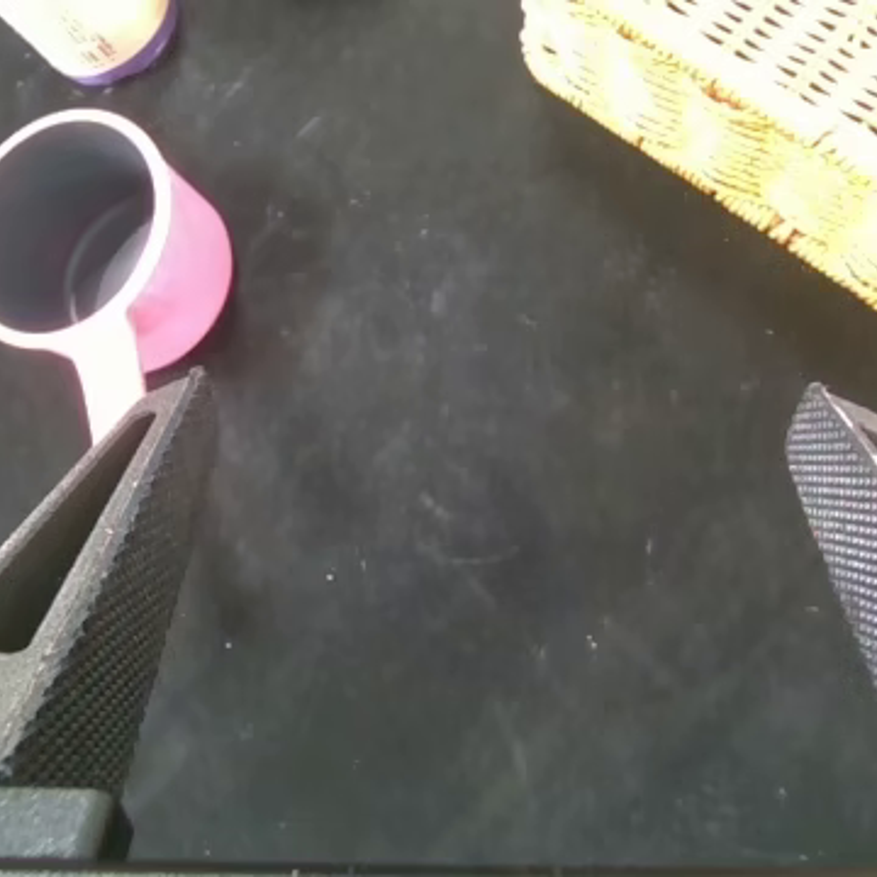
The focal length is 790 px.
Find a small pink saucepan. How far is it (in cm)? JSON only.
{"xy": [93, 247], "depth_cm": 33.8}
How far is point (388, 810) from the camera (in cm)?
26.1
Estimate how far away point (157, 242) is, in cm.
26.5
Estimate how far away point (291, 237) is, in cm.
31.2
